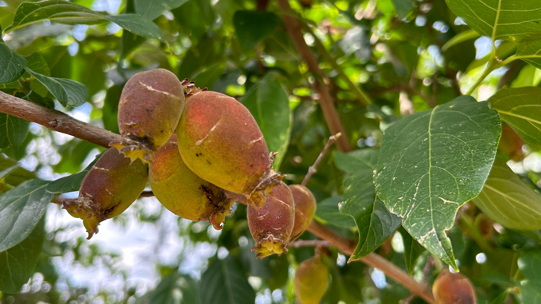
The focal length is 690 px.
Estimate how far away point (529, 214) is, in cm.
34.6
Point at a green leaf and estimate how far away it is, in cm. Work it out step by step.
Location: (436, 166)
Opposite edges: (408, 231), (468, 95)
Size in the image = √((468 − 408)² + (231 − 95)²) = 149 px
Actual size ≈ 6.0 cm
Distance from the camera = focal length × actual size / size in the image = 690 × 6.0 / 149 = 27.8 cm
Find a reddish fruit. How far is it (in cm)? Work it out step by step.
Location: (225, 145)
Opposite edges: (188, 98), (263, 200)
Size in the image = √((263 − 188)² + (200 − 98)²) = 127 px
Actual size ≈ 4.4 cm
Distance from the camera = focal length × actual size / size in the image = 690 × 4.4 / 127 = 23.9 cm
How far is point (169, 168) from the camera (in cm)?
25.6
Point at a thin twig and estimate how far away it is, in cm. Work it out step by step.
Location: (319, 159)
Opposite edges: (302, 184), (337, 132)
Size in the image = √((337 − 302)² + (184 − 132)²) = 63 px
Actual size ≈ 2.8 cm
Distance from the camera = focal length × actual size / size in the image = 690 × 2.8 / 63 = 30.7 cm
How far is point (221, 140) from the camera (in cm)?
23.6
